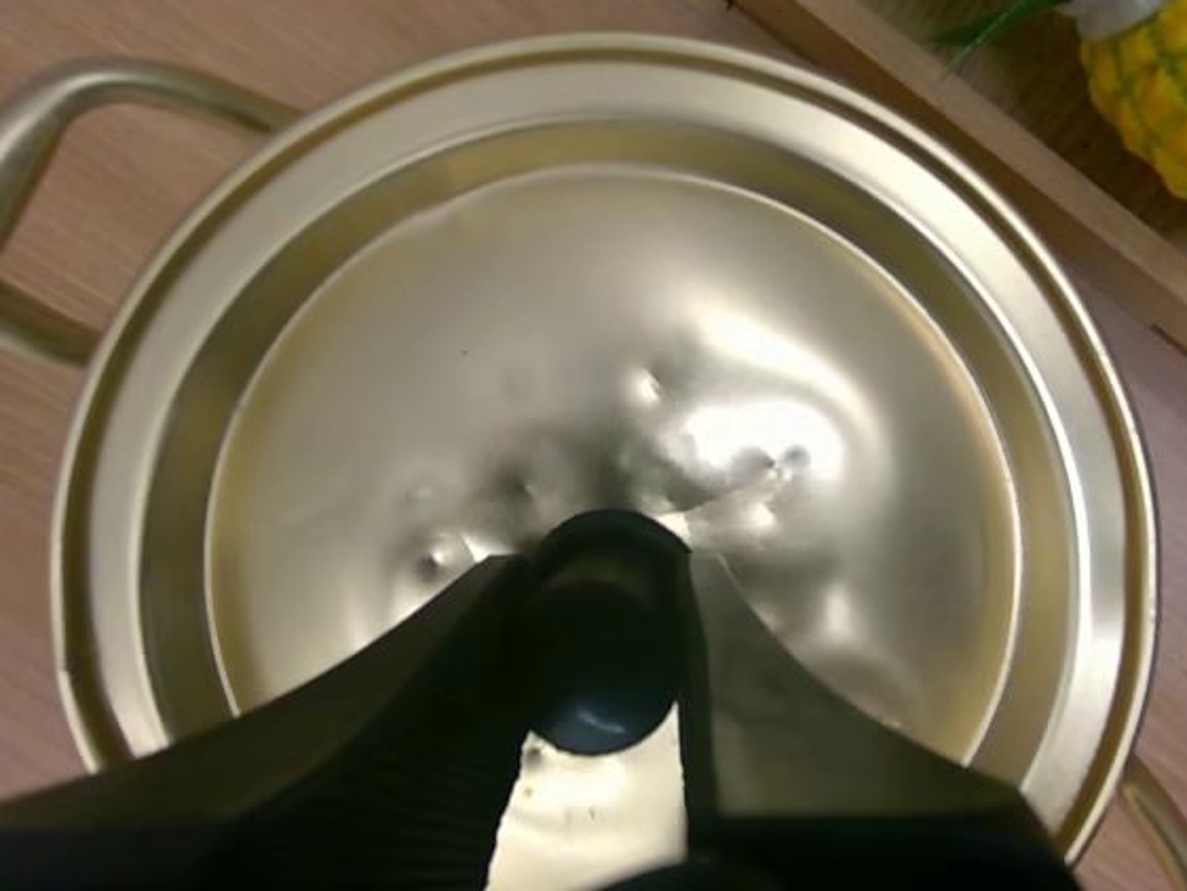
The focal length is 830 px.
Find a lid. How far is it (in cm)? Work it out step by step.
Location: (545, 279)
Edges: (92, 374), (1146, 472)
Apparent size = √((1146 − 92)² + (472 − 374)²) = 1059 px
True size ≈ 16.1 cm
Distance from the camera = focal length × true size ÷ apparent size = 830 × 16.1 ÷ 1059 = 12.6 cm
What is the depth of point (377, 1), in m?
0.194
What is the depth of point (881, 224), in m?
0.127
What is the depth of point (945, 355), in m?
0.134
